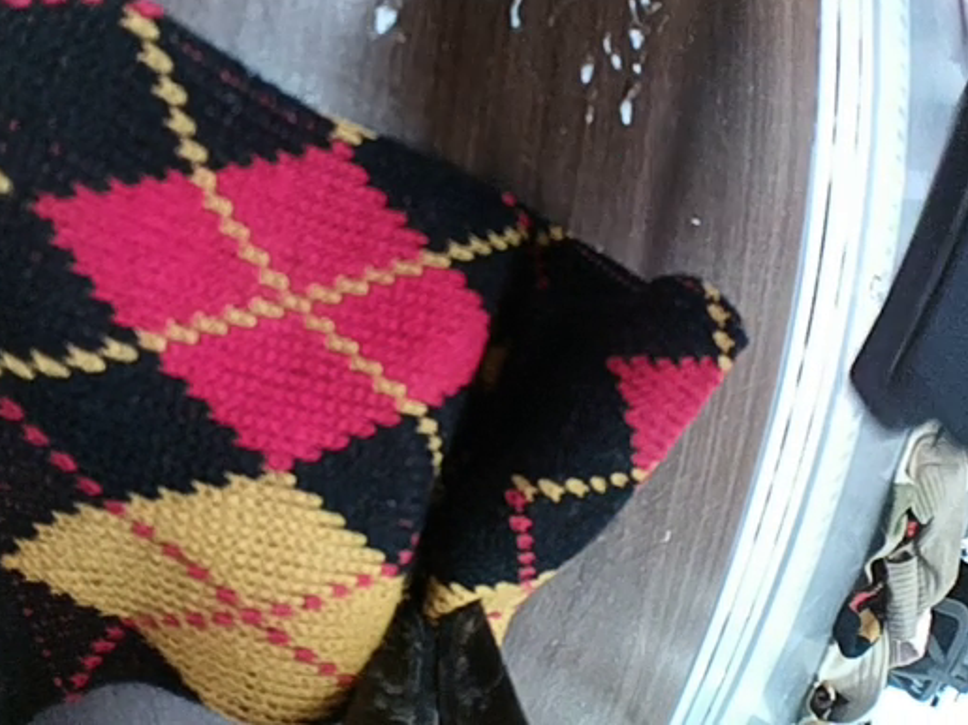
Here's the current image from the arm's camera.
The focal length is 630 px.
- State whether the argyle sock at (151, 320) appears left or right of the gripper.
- Left, I think.
